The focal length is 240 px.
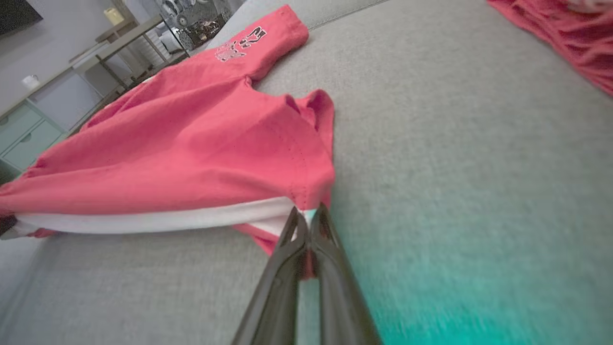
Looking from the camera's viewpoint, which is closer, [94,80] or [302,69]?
[302,69]

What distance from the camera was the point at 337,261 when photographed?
0.068 m

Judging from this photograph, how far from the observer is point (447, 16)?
190 millimetres

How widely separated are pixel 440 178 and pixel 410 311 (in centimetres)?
5.6

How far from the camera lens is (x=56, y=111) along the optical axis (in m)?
1.799

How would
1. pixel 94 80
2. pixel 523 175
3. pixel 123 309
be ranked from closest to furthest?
pixel 523 175
pixel 123 309
pixel 94 80

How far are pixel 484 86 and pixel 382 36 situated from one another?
11.0cm

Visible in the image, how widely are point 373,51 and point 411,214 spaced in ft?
0.487

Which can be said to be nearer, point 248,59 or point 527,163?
point 527,163

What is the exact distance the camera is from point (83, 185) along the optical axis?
0.556 ft

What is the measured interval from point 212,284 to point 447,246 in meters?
0.108

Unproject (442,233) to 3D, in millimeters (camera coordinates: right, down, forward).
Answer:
(52, 23, 89)

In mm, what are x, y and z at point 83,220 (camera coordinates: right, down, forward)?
(-162, 35, 165)

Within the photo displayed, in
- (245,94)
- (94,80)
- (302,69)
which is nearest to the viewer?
(245,94)

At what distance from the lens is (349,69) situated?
186 millimetres

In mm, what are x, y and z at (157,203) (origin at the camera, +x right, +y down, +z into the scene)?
(-88, 18, 138)

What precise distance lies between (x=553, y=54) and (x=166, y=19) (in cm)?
384.3

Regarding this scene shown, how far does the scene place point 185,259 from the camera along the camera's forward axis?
0.424 feet

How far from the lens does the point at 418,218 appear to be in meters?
0.096

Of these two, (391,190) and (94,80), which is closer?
(391,190)

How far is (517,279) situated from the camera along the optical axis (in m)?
0.072

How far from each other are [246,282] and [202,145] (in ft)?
0.298

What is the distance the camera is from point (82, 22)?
2452 millimetres
